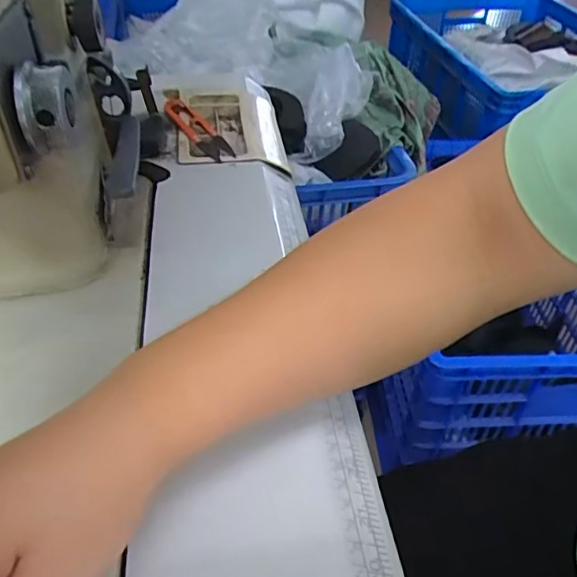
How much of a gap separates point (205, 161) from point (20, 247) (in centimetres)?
18.8

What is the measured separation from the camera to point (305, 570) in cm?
23.2

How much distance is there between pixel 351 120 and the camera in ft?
2.495

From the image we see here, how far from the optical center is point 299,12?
1065mm

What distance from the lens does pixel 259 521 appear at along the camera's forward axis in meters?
0.242

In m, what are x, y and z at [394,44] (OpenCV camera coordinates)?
(0.279, -0.643, 1.422)

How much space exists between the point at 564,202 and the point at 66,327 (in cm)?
27.3

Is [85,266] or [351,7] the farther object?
[351,7]

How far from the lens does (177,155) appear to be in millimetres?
483

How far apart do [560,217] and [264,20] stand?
771 mm

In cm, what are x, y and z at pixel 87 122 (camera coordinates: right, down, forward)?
(-14.6, -12.0, 39.1)

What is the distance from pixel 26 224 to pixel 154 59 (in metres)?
0.584

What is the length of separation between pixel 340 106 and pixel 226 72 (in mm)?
223

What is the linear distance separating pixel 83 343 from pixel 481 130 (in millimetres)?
1044

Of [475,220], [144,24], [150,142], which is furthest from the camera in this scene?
[144,24]

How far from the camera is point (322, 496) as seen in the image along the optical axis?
10.10 inches

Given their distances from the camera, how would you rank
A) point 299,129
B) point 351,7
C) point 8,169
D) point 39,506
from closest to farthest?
1. point 39,506
2. point 8,169
3. point 299,129
4. point 351,7

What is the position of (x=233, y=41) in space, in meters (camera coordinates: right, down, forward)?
(-0.085, -0.384, 0.839)

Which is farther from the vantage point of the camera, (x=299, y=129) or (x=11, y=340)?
(x=299, y=129)

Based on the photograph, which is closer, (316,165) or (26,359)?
(26,359)

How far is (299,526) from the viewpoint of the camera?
0.244 m

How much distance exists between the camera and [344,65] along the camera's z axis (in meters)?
0.744

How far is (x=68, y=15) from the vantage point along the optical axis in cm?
33.7
